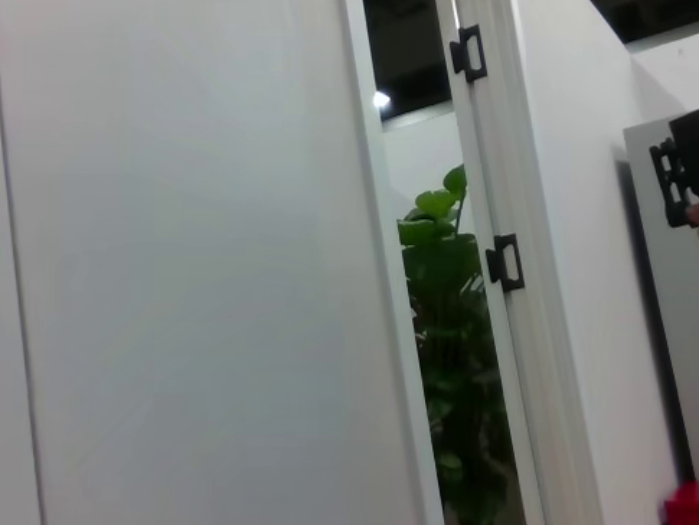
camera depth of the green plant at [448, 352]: 2.90 metres.
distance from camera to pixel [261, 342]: 0.81 metres.
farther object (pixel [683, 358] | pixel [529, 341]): Pixel [683, 358].
